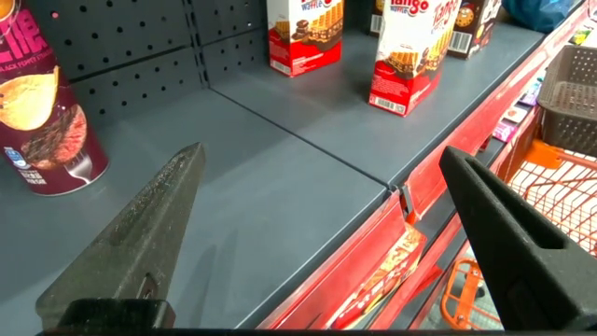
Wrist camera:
Do you think the spot at pixel (44, 189) or the spot at pixel (102, 122) is closer to the camera? Tell me briefly.
The spot at pixel (44, 189).

Depth to the spot at pixel (412, 147), please. Report lengths in cm. Tell me briefly.
Looks like 30.3 cm.

Is the spot at pixel (325, 210) located more distant from the camera compared to the spot at pixel (358, 159)? (Y/N)
N

